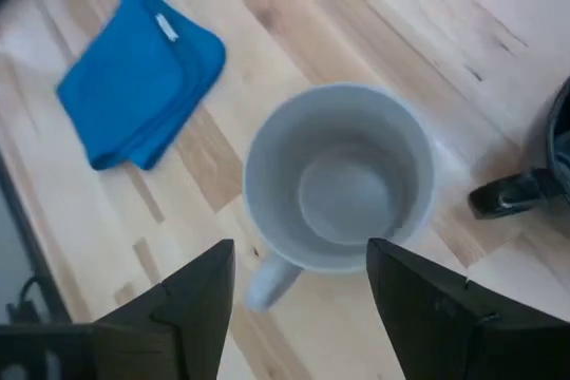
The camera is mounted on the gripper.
<question>With respect to the camera, is the blue cloth at (134, 86) moved farther or closer when it's brought to the handle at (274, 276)?</question>
<answer>Closer.</answer>
<question>On screen, relative to the handle, is the blue cloth at (134, 86) up or down?</question>
<answer>Up.</answer>
<question>So to get the handle to the white mug, are we moving it closer to the camera or farther from the camera?</question>
<answer>Farther.</answer>
<question>Assuming the white mug stays put, should the blue cloth at (134, 86) be carried down or up in the picture to reach it?</question>
<answer>Down.</answer>
<question>Versus the blue cloth at (134, 86), is the handle further right or further left in the image?</question>
<answer>Right.</answer>
